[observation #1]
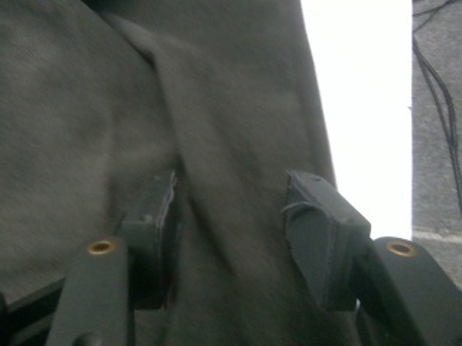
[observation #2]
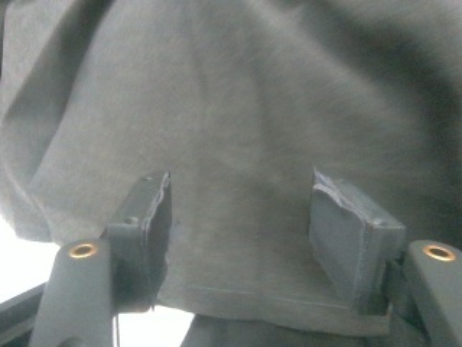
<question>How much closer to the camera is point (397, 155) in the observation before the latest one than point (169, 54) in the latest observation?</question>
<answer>1.0 inches</answer>
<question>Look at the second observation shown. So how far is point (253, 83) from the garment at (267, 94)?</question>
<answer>0.4 inches</answer>
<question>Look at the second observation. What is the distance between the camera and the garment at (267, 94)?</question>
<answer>6.7 inches</answer>
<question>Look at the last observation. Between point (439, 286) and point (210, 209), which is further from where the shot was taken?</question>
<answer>Point (210, 209)</answer>
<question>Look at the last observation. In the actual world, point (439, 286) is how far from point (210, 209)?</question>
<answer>5.0 inches</answer>
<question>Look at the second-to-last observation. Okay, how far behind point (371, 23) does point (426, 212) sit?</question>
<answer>24.3 inches</answer>
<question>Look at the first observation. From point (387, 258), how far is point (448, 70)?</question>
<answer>40.6 inches</answer>
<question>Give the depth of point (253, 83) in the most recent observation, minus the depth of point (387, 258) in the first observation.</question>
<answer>4.2 inches</answer>
